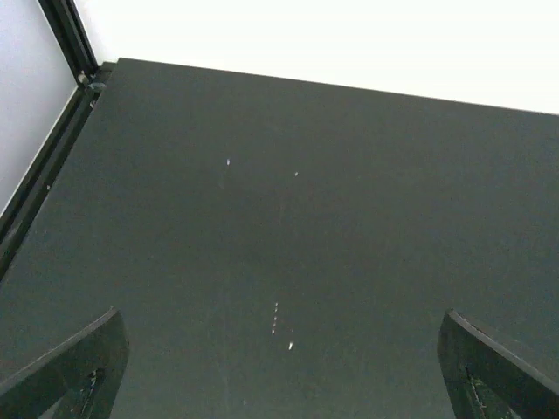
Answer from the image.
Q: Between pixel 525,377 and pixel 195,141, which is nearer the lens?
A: Pixel 525,377.
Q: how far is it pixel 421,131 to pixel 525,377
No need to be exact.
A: 487 mm.
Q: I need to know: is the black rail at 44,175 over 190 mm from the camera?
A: Yes.
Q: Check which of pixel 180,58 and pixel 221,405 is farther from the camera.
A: Pixel 180,58.
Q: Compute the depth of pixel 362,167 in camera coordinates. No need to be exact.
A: 447 mm.
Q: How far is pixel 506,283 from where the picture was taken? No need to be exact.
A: 380 mm.
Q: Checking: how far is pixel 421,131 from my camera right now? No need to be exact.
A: 497 mm.
